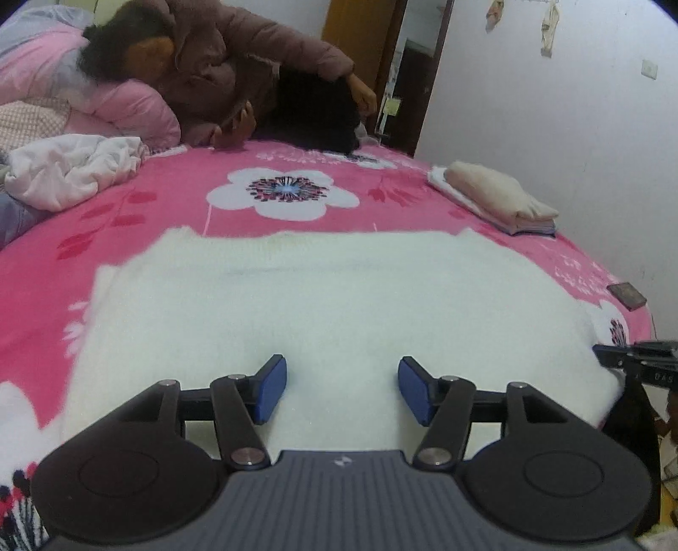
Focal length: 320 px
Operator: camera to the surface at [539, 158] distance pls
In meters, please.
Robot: 1.291 meters
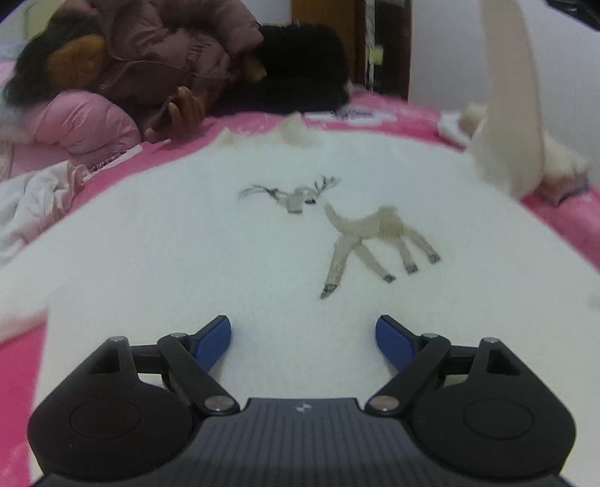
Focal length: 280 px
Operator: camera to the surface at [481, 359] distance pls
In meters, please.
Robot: 0.074 meters
